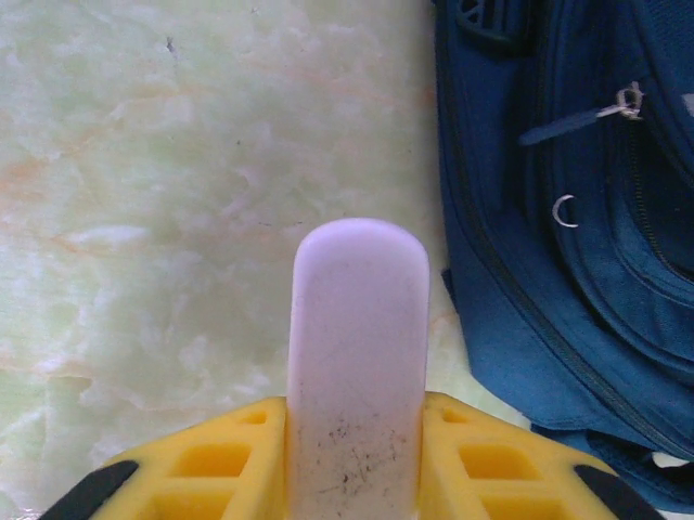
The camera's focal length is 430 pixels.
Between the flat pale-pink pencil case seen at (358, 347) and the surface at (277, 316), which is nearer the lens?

flat pale-pink pencil case seen at (358, 347)

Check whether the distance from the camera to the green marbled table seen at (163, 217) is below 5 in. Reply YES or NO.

NO

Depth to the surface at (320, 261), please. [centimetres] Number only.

8.3

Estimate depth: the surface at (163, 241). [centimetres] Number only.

18.8

